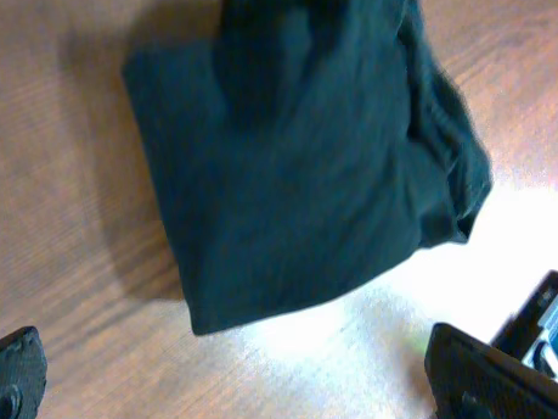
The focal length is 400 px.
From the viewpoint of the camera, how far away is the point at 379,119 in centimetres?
19.0

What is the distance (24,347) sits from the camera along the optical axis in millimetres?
82

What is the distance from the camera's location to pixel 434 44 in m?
0.296

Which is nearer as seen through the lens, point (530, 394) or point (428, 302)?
point (530, 394)

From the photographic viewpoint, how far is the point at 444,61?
30.7 centimetres

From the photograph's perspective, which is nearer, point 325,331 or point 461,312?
point 325,331

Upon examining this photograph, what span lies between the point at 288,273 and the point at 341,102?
79mm

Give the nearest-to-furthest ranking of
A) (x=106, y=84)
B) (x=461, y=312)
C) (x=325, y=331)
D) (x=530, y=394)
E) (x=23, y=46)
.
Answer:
(x=530, y=394) < (x=23, y=46) < (x=106, y=84) < (x=325, y=331) < (x=461, y=312)

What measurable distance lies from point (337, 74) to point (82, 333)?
0.528 feet

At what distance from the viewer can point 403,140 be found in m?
0.202

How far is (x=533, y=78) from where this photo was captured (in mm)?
408

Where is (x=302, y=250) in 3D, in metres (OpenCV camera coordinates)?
(0.010, 0.018, 0.180)

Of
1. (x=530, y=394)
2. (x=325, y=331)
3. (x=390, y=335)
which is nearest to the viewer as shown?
(x=530, y=394)

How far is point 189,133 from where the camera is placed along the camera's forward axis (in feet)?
0.511

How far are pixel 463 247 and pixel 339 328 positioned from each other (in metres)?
0.167

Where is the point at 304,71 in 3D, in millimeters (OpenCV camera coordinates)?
(10, -58, 167)

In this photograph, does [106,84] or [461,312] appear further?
[461,312]

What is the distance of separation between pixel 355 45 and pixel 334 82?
0.068 feet

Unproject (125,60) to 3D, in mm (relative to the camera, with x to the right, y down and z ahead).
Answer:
(-65, -63, 160)

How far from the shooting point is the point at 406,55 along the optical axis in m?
0.207

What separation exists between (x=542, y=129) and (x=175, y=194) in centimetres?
43.7

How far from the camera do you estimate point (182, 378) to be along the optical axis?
0.688 feet

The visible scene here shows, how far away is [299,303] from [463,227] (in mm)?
123
